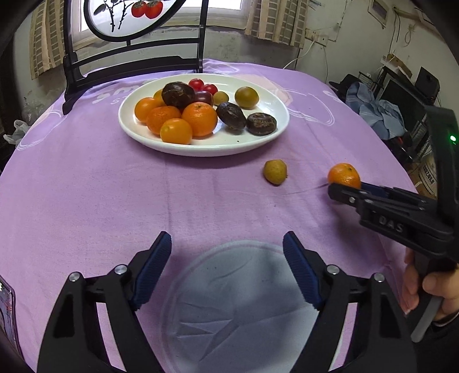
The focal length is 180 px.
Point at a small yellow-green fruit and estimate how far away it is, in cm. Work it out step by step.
Pixel: (275, 171)
Opposite edges: (274, 159), (274, 186)
Apparent size = 186 - 159 = 27 px
Actual size: about 2.8 cm
Distance = focal length * actual size / apparent size = 180 * 2.8 / 27 = 18.7 cm
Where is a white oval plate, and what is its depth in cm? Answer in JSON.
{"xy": [258, 145], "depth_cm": 18.0}
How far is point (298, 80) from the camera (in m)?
0.426
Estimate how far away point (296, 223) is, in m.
0.165
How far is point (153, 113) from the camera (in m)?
0.184
